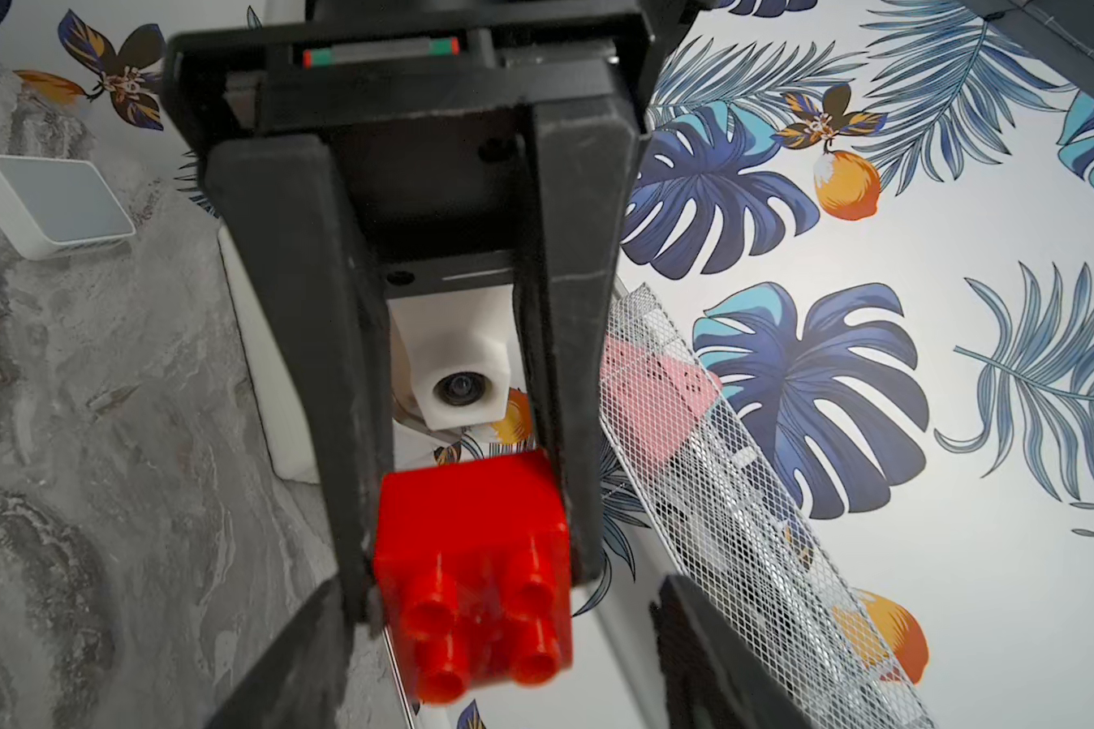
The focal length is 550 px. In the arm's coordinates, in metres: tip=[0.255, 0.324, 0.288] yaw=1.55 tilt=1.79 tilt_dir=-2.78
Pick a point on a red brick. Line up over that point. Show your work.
Red brick: pixel (472, 563)
Spot straight below the gripper: (515, 609)
Offset right in the image ≈ -0.010 m
Offset up in the image ≈ -0.001 m
Image right, in the arm's axes = (cos(yaw), sin(yaw)) = (cos(1.55), sin(1.55)) = (0.021, 1.000)
Image up, in the arm's axes = (-sin(yaw), cos(yaw)) = (-1.000, 0.021)
Move = offset right × image right + offset up × image up = -0.010 × (0.021, 1.000) + (-0.001) × (-1.000, 0.021) = (0.001, -0.010) m
Goal = tip + move = (0.255, 0.324) + (0.001, -0.010) = (0.256, 0.314) m
Distance to move = √(0.001² + (-0.010)²) = 0.010 m
Lined up to begin with (within 0.02 m)? 0.010 < 0.02, so yes
